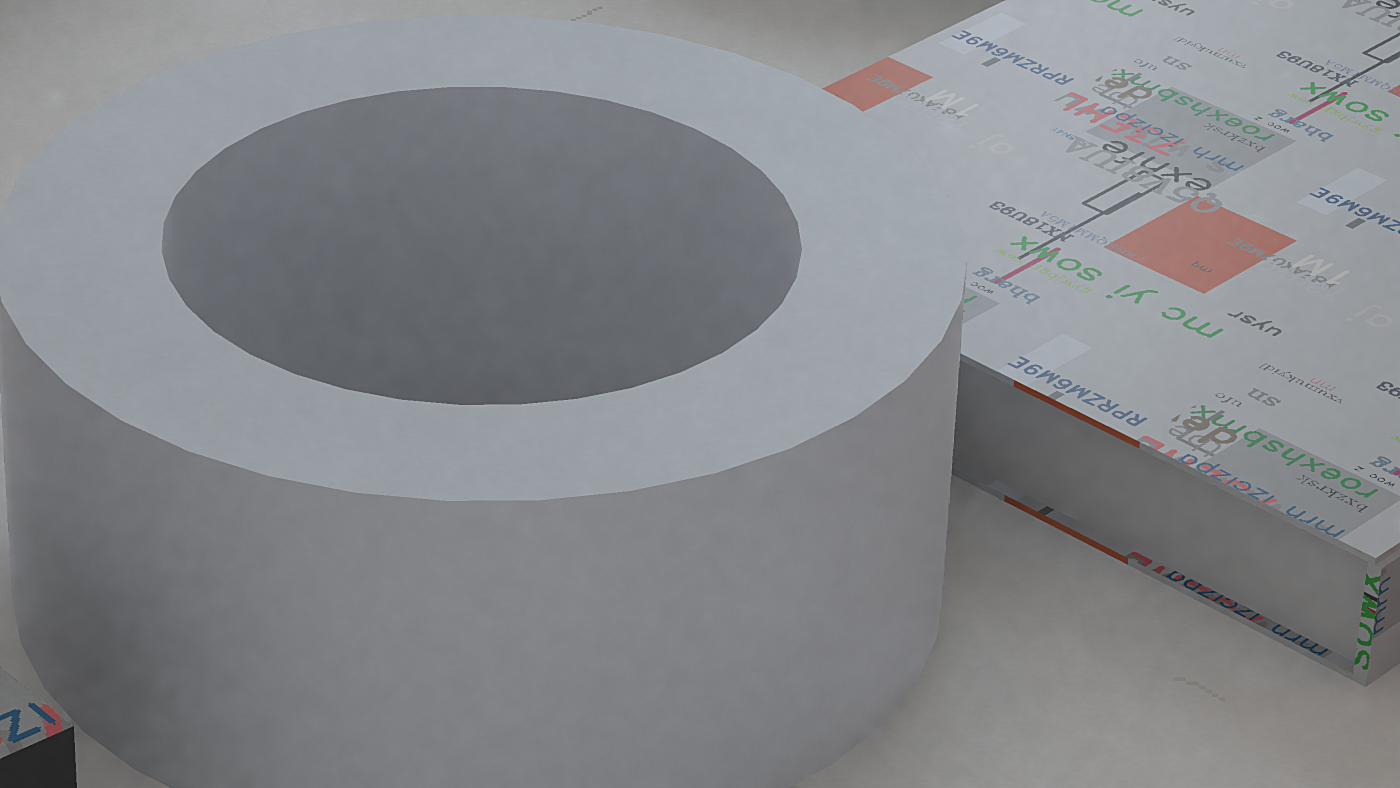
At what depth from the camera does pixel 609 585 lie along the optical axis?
0.495 metres

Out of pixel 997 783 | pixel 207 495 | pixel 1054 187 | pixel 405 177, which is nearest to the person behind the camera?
pixel 207 495

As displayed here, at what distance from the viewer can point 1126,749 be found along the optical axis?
1.749ft

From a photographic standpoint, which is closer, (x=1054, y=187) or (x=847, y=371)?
(x=847, y=371)

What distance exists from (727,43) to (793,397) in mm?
186

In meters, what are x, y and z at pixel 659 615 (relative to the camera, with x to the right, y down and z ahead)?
(-0.004, 0.025, 0.500)

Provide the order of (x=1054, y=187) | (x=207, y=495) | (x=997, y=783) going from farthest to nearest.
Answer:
(x=1054, y=187) → (x=997, y=783) → (x=207, y=495)

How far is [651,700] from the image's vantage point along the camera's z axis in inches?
19.90

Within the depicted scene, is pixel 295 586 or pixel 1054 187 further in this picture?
pixel 1054 187

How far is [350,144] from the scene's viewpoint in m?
0.567

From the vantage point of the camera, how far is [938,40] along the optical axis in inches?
25.49

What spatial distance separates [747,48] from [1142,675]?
169 mm

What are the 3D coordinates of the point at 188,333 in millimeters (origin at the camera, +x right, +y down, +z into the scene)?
(-58, -7, 514)

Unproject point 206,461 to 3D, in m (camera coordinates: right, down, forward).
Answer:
(-0.054, 0.007, 0.493)

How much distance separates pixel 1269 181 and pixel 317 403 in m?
0.168

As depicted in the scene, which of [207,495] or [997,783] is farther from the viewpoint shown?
[997,783]

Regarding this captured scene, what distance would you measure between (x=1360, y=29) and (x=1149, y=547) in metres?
0.121

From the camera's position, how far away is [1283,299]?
0.588 meters

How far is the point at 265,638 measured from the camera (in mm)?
501

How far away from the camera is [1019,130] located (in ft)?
2.050

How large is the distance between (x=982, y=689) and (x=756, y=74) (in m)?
0.086

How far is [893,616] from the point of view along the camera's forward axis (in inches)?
20.82

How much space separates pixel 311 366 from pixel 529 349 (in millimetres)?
29
